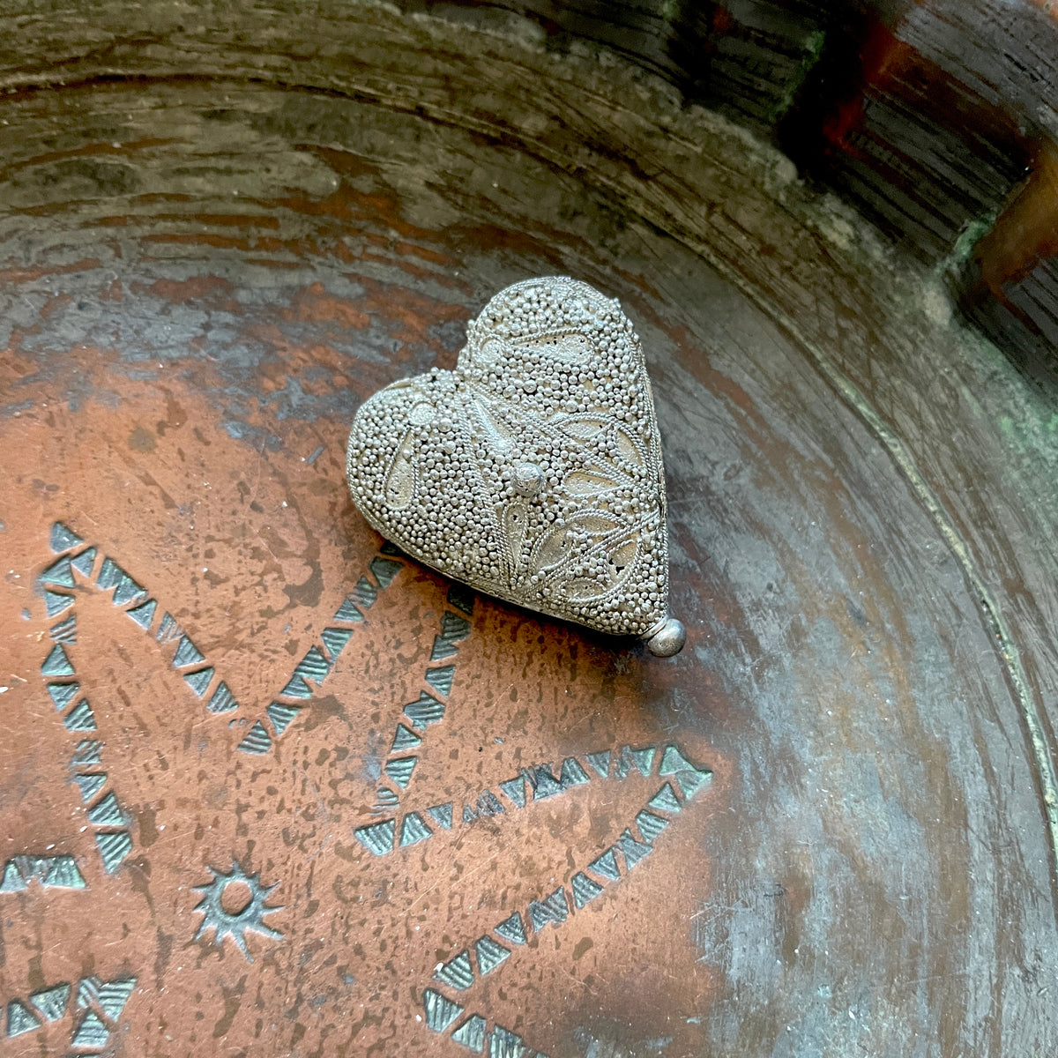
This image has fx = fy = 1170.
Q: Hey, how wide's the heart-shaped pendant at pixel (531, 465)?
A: 31 mm
